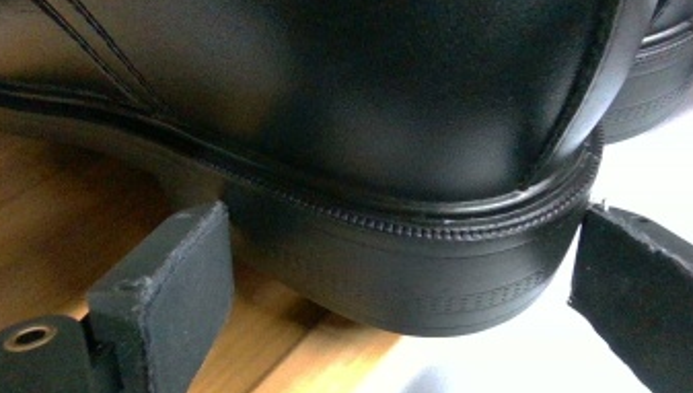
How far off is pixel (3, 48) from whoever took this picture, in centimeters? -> The distance between the camera and pixel (3, 48) comes out to 9.8 centimeters.
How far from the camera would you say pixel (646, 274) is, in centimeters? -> From where the picture was taken, pixel (646, 274) is about 7.4 centimeters away.
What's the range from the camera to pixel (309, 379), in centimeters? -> From the viewpoint of this photo, pixel (309, 379) is 12.0 centimeters away.
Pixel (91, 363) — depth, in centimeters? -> The estimated depth of pixel (91, 363) from the camera is 6.2 centimeters.
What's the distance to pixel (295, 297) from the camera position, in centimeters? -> Pixel (295, 297) lies at roughly 13.3 centimeters from the camera.
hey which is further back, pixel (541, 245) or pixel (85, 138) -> For pixel (541, 245) versus pixel (85, 138), the deeper object is pixel (85, 138).
